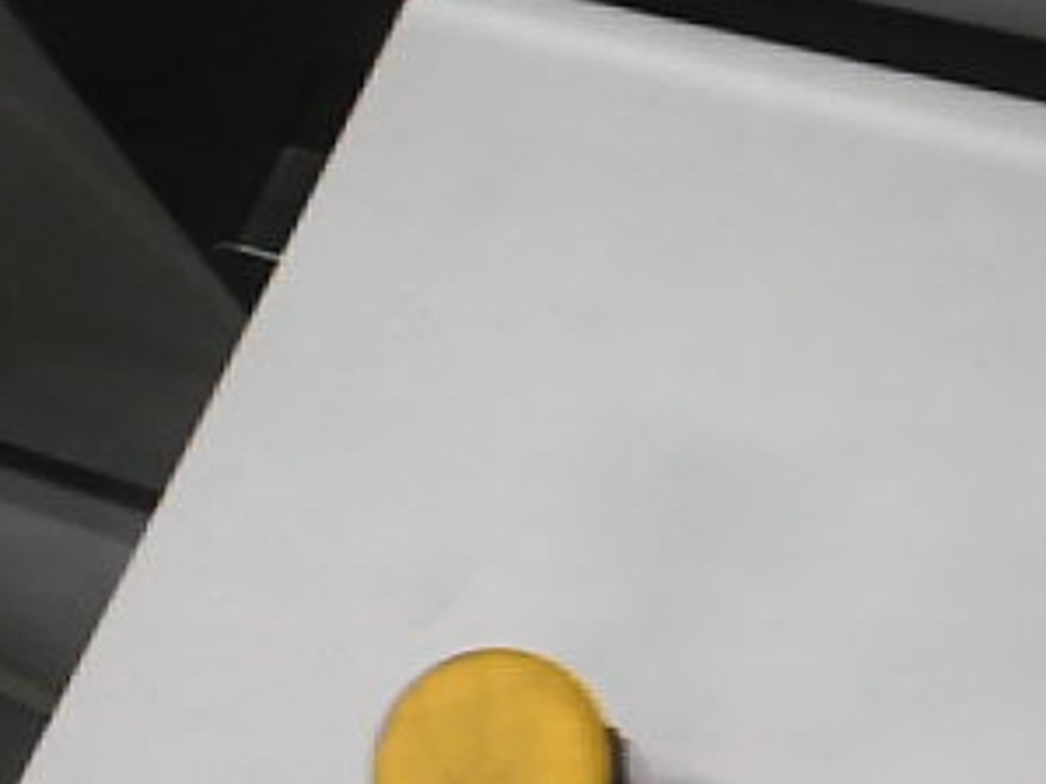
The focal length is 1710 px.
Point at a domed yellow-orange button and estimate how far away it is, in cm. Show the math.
Pixel: (491, 757)
Edge pixels: (376, 768), (613, 768)
Span in pixels = 613 - 376 = 237 px
Physical span ≈ 3.7 cm
Depth = focal length · physical span / span in pixels = 1710 · 3.7 / 237 = 26.7 cm
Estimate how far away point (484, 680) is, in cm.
27.1
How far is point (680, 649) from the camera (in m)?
0.349
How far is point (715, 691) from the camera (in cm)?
34.5
